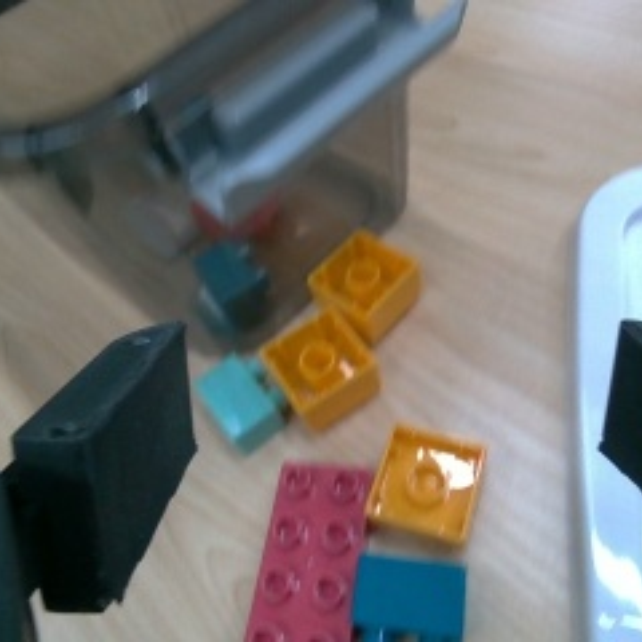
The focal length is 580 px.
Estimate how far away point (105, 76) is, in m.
0.339
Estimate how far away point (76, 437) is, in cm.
6.5
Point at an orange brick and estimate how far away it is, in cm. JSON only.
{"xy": [432, 482], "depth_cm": 18.7}
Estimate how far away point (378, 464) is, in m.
0.203
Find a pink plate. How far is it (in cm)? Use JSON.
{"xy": [306, 549], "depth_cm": 18.0}
